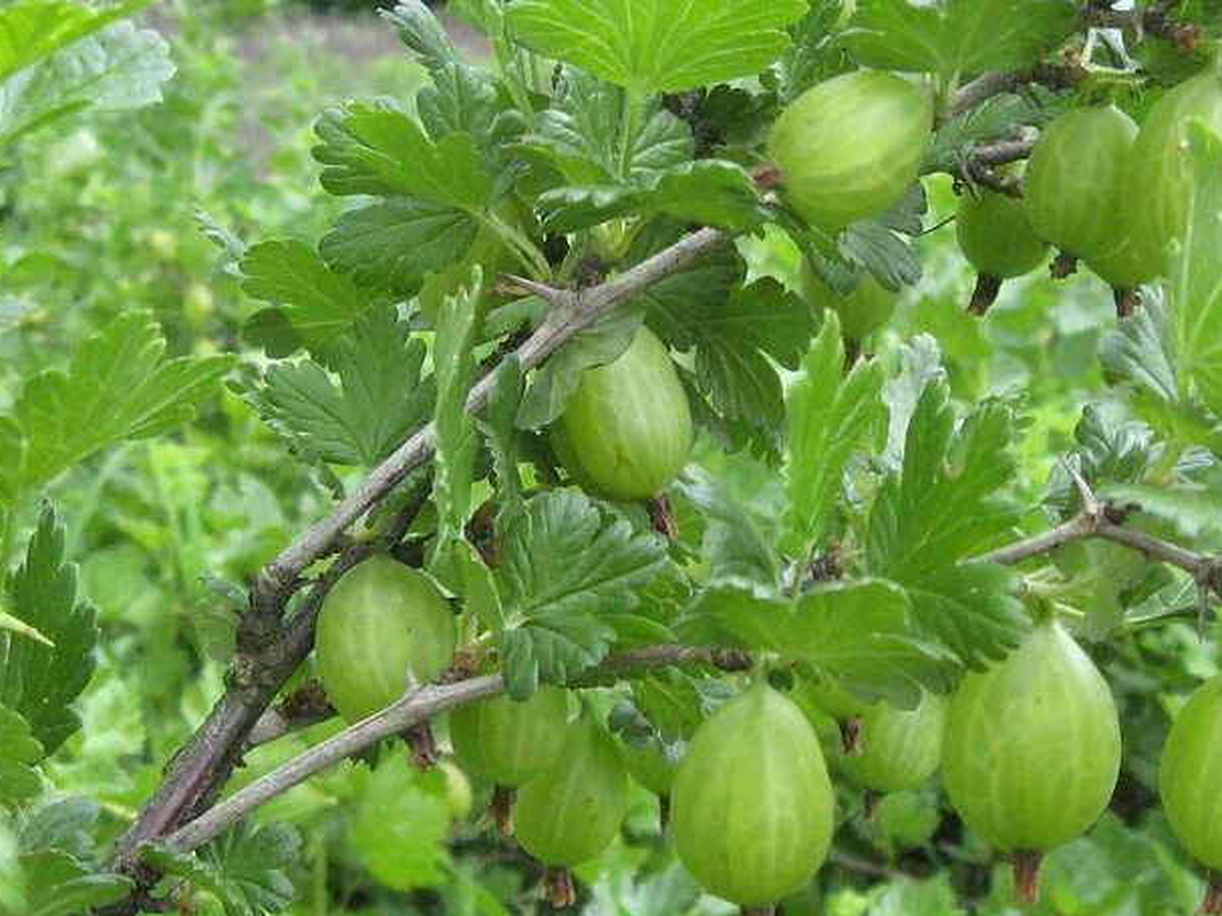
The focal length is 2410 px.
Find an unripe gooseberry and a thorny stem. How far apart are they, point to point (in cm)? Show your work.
Unripe gooseberry: pixel (753, 810), depth ≈ 22.7 cm
Thorny stem: pixel (415, 717), depth ≈ 23.7 cm
Gap in the image plane ≈ 3.4 cm
Depth gap = 23.7 - 22.7 = 1.0 cm
Distance = sqrt(gap in the image plane^2 + depth gap^2) = sqrt(3.4^2 + 1.0^2) = 3.5 cm
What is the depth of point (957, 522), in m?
0.218
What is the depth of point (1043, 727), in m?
0.228
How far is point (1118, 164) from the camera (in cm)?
23.9
